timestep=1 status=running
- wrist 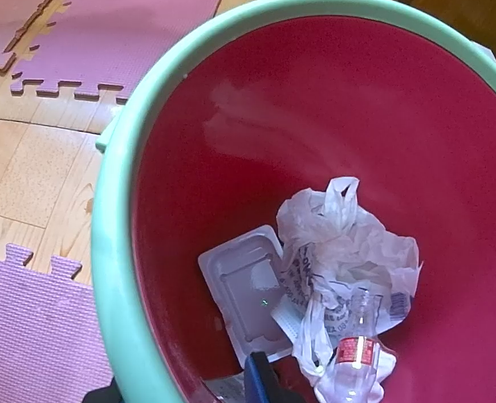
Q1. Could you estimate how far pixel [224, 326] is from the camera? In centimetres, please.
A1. 29.9 centimeters

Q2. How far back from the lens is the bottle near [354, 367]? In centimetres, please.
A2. 22.1 centimeters

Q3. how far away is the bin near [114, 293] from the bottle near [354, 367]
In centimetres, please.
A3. 20.1 centimeters

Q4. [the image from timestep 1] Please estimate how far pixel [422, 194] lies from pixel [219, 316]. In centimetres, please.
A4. 20.3 centimeters

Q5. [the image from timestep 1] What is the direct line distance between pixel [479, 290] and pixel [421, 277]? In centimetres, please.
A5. 5.7 centimeters

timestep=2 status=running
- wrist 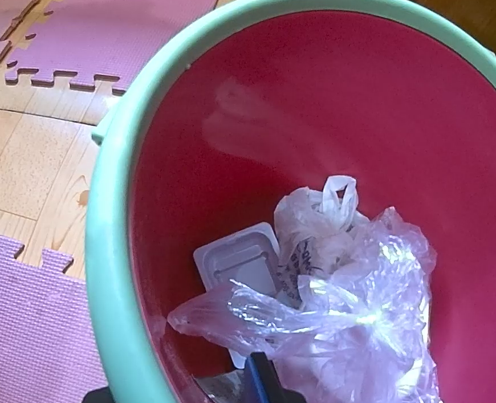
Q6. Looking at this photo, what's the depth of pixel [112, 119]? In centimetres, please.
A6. 10.3 centimeters

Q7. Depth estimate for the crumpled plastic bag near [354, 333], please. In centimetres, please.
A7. 16.9 centimeters

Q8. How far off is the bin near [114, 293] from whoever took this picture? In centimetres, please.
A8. 7.6 centimeters

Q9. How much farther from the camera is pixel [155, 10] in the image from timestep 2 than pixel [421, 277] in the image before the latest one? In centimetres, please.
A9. 19.7 centimeters

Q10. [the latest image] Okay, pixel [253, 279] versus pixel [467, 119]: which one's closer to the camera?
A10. Pixel [467, 119]

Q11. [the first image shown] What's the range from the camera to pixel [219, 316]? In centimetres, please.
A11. 30.2 centimeters

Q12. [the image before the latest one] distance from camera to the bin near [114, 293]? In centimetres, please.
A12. 8.1 centimeters

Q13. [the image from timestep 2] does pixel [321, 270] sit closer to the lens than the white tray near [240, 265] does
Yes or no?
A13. Yes

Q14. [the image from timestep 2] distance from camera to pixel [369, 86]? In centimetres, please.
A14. 19.9 centimeters

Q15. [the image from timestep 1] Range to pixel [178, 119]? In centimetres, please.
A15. 14.5 centimeters

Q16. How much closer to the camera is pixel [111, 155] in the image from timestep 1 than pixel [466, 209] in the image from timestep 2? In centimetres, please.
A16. 11.8 centimeters

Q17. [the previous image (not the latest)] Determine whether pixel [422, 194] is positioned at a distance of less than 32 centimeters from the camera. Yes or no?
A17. Yes

